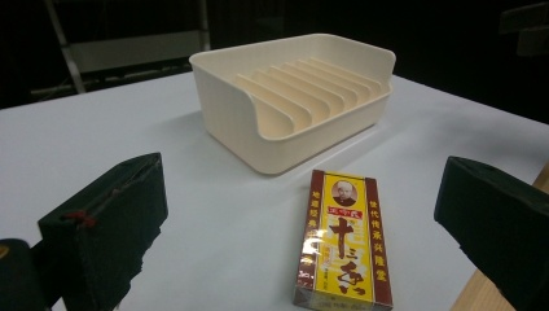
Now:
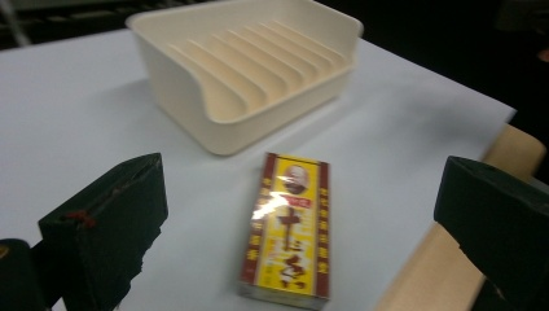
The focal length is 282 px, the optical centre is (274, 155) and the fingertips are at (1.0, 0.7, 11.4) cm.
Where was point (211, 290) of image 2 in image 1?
[266, 299]
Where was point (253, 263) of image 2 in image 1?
[309, 268]
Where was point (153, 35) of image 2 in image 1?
[209, 67]
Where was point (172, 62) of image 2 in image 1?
[229, 86]
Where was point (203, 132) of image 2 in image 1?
[252, 152]
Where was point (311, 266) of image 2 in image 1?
[368, 273]
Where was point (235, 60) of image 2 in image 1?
[279, 89]
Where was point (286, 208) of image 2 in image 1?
[338, 218]
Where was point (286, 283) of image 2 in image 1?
[345, 288]
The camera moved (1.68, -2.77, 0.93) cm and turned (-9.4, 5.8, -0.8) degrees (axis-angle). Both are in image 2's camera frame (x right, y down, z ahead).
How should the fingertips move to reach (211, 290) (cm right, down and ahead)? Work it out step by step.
Match in image 1: (266, 299)
Lens distortion: small
With the camera's turn undone = (266, 299) rotated by (9.4, -5.8, 0.8) degrees = (237, 245)
Disparity in y = 245 − 290 = -45 px
Pixels from centre = 245 − 155 = 90 px
Depth = (focal length × move down − pixels from centre × move ahead) / disparity = (282 × (-2.77) − 90 × 0.93) / (-45) = (-781.14 − 83.7) / (-45) = -864.84 / (-45) = 19.2 cm
Right of the camera = (x − centre x) × depth / focal length = (211 − 274) × 19.2 / 282 = -4.3 cm
Down from the camera = (y − centre y) × depth / focal length = (290 − 155) × 19.2 / 282 = 9.2 cm
Offset = (right, down, depth) − fingertips = (-4.3, 9.2, 19.2) − (1.0, 0.7, 11.4) = (-5.3, 8.5, 7.8) cm
Would closing now pinch that exact spot? no
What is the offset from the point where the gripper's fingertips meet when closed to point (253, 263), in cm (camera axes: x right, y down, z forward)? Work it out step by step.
Match in image 1: (309, 268)
Lens distortion: small
With the camera's turn undone = (309, 268) rotated by (9.4, -5.8, 0.8) degrees = (278, 217)
Disparity in y = 217 − 263 = -46 px
Pixels from centre = 217 − 155 = 62 px
Depth = (focal length × move down − pixels from centre × move ahead) / disparity = (282 × (-2.77) − 62 × 0.93) / (-46) = (-781.14 − 57.66) / (-46) = -838.8 / (-46) = 18.2 cm
Right of the camera = (x − centre x) × depth / focal length = (253 − 274) × 18.2 / 282 = -1.4 cm
Down from the camera = (y − centre y) × depth / focal length = (263 − 155) × 18.2 / 282 = 7.0 cm
Offset = (right, down, depth) − fingertips = (-1.4, 7.0, 18.2) − (1.0, 0.7, 11.4) = (-2.4, 6.3, 6.8) cm
Would closing now pinch that exact spot? no
